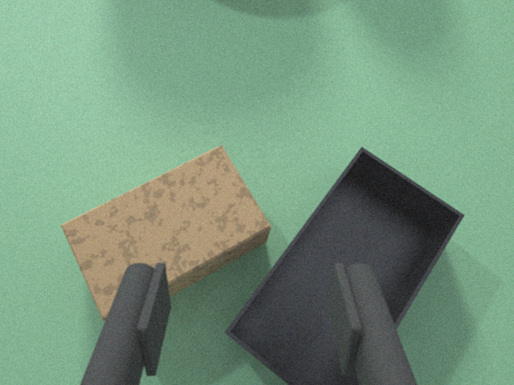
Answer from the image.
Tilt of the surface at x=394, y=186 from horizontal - 90 degrees
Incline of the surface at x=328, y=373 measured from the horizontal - 0 degrees
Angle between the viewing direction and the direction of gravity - 19 degrees
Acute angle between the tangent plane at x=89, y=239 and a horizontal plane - 0 degrees
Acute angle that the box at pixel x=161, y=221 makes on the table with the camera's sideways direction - 30 degrees
